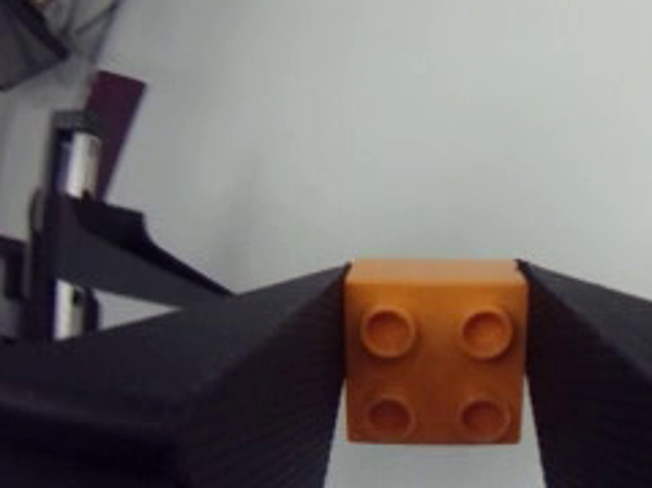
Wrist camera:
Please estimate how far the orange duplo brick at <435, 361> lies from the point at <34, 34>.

98.5 centimeters

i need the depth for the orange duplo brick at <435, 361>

10.6 centimeters

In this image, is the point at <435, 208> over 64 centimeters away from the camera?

No

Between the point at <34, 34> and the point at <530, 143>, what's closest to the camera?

The point at <530, 143>

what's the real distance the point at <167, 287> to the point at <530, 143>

21.8 centimeters

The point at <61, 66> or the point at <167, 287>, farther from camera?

The point at <61, 66>

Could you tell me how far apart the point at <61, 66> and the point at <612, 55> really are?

114.9 centimeters

